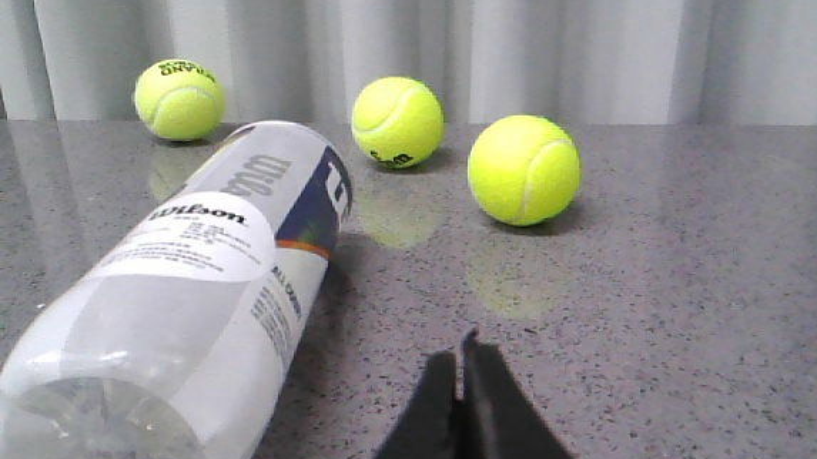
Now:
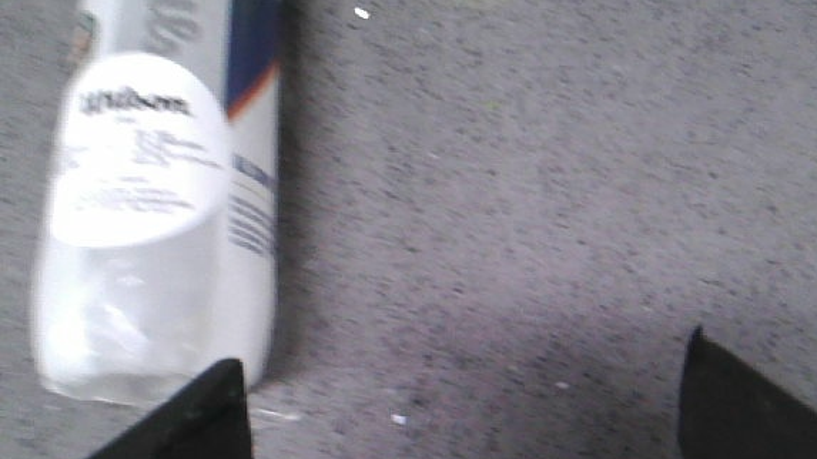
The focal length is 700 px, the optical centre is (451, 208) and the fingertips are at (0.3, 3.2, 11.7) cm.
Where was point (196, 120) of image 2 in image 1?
[249, 230]
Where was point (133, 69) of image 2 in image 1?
[207, 197]
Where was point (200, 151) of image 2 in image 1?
[244, 246]
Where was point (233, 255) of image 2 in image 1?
[248, 321]
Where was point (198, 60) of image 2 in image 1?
[263, 203]
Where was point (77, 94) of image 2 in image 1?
[152, 213]
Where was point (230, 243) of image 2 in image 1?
[249, 312]
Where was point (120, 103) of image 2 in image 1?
[187, 211]
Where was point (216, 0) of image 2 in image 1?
[290, 184]
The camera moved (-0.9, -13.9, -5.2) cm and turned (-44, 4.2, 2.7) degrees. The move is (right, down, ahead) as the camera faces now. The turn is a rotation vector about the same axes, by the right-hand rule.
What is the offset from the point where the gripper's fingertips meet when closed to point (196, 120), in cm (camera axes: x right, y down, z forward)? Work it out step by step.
Same point in image 1: (249, 230)
Lens distortion: small
Without the rotation = (249, 230) rotated by (44, -4.2, -2.7) degrees = (93, -419)
Parallax in y = -419 - 120 = -539 px
Pixels from centre = -419 - 208 = -627 px
Depth = (focal length * move down - pixels from centre * move ahead) / parallax = (700 * (-13.9) - (-627) * (-5.2)) / (-539) = (-9730 - 3260.4) / (-539) = -12990.4 / (-539) = 24.1 cm
Right of the camera = (x - centre x) * depth / focal length = (196 - 451) * 24.1 / 700 = -8.8 cm
Down from the camera = (y - centre y) * depth / focal length = (120 - 208) * 24.1 / 700 = -3.0 cm
From the fingertips = (right, down, depth) - fingertips = (-8.8, -3.0, 24.1) - (0.3, 3.2, 11.7) = (-9.1, -6.2, 12.4) cm
Is that point where the fingertips would close? no
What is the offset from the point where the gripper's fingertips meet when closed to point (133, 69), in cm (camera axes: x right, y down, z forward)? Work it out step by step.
Same point in image 1: (207, 197)
Lens distortion: small
Without the rotation = (207, 197) rotated by (44, -4.2, -2.7) degrees = (13, -482)
Parallax in y = -482 - 69 = -551 px
Pixels from centre = -482 - 208 = -690 px
Depth = (focal length * move down - pixels from centre * move ahead) / parallax = (700 * (-13.9) - (-690) * (-5.2)) / (-551) = (-9730 - 3588) / (-551) = -13318 / (-551) = 24.2 cm
Right of the camera = (x - centre x) * depth / focal length = (133 - 451) * 24.2 / 700 = -11.0 cm
Down from the camera = (y - centre y) * depth / focal length = (69 - 208) * 24.2 / 700 = -4.8 cm
From the fingertips = (right, down, depth) - fingertips = (-11.0, -4.8, 24.2) - (0.3, 3.2, 11.7) = (-11.3, -8.0, 12.5) cm
Is that point where the fingertips would close? no
